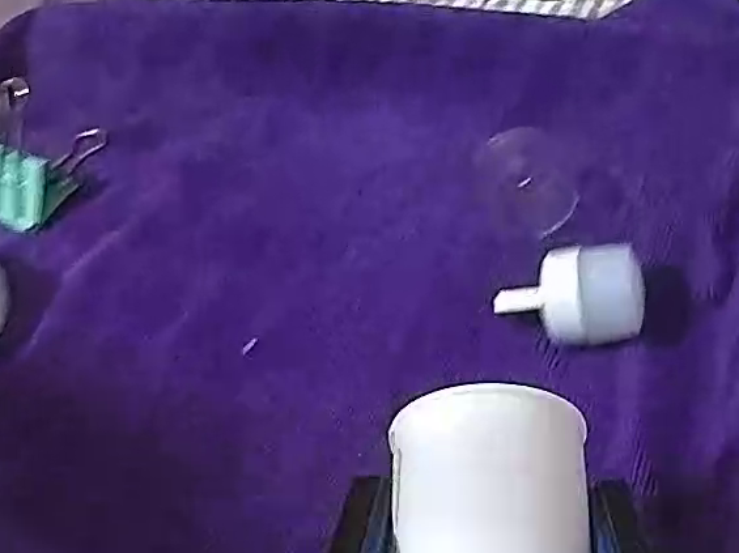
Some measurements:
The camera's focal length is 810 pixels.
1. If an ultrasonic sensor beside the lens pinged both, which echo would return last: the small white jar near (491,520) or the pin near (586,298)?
the pin
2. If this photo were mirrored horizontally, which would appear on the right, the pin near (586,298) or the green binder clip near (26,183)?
the green binder clip
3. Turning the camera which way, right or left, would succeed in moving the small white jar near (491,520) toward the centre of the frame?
right
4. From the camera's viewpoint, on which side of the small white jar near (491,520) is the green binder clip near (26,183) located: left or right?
left
